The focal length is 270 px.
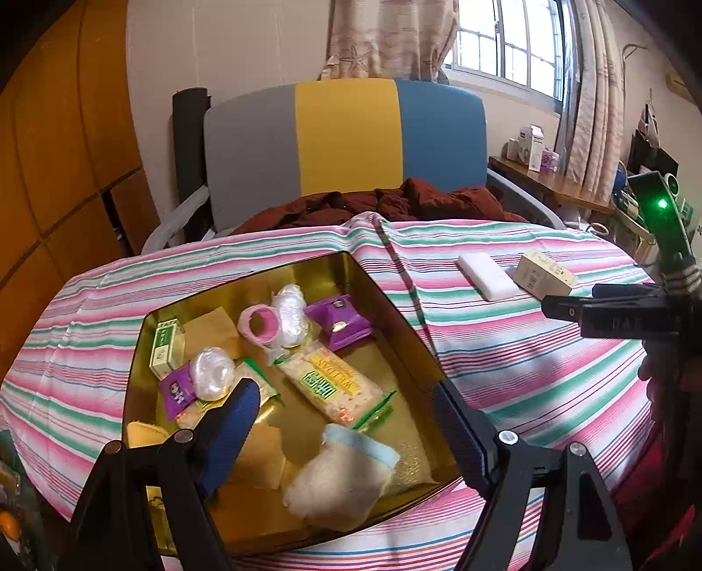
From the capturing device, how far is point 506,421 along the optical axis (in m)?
0.206

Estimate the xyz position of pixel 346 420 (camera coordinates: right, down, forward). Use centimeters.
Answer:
(0.1, 8.9, 20.0)

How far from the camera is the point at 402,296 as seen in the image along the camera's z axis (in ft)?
1.118

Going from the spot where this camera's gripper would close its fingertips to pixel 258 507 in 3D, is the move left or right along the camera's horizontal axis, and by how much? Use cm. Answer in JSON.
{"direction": "left", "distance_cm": 6.9}

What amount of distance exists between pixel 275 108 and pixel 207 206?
0.484 metres

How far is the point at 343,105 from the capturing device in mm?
771

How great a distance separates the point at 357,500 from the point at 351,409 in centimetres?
8.1

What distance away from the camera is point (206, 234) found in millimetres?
1013

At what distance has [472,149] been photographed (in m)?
0.853

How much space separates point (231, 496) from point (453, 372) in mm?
237

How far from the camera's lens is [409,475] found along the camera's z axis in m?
0.184

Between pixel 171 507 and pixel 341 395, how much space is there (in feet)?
0.593

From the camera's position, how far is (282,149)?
2.753ft

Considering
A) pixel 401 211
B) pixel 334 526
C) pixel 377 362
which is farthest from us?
pixel 401 211

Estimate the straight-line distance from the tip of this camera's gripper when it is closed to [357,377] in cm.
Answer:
10.8

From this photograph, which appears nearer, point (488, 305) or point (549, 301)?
point (549, 301)

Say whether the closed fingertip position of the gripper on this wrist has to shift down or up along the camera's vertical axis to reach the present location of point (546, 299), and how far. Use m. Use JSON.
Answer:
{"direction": "up", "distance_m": 0.041}

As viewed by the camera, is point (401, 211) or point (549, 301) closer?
point (549, 301)

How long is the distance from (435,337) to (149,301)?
0.442m

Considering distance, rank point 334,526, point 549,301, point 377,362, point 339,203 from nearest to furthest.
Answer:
point 334,526 < point 549,301 < point 377,362 < point 339,203

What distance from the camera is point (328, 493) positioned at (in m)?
0.136

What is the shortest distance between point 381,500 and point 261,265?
363 mm

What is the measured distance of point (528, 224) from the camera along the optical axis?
497 millimetres

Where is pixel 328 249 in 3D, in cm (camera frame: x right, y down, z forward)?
(-2.6, -9.3, 43.1)

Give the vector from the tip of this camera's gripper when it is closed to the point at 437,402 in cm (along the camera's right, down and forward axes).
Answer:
(4.0, 0.6, -2.5)

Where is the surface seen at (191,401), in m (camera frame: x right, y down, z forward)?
(-0.146, 0.089, 0.216)
